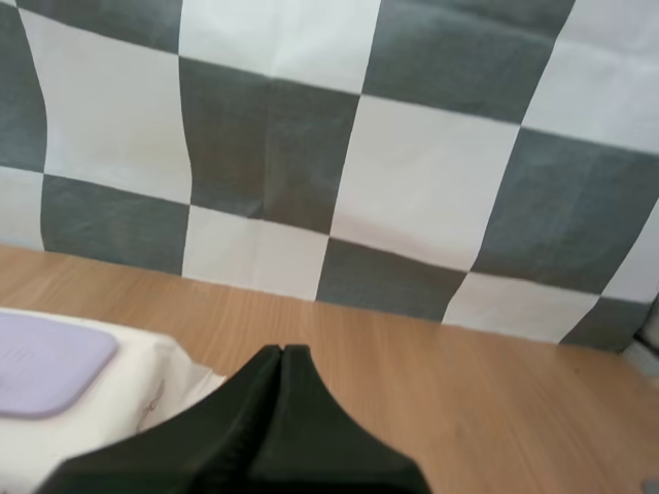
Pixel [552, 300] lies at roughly 450 mm from the camera.
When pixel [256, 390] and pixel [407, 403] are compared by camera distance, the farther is pixel [407, 403].
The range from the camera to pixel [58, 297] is 370 mm.
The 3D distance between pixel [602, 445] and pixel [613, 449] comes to 9 mm.
